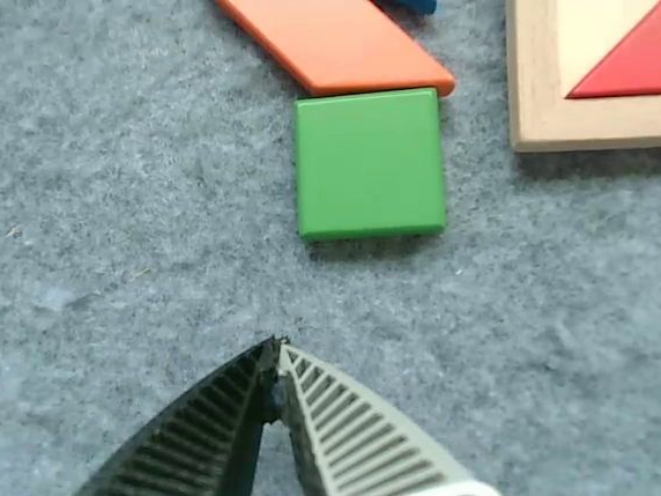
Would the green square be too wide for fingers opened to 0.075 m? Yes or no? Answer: no
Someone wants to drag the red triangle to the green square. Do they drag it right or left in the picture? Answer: left
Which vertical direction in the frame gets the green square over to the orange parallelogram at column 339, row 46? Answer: up
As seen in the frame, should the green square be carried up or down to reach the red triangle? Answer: up
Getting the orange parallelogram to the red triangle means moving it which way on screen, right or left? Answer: right
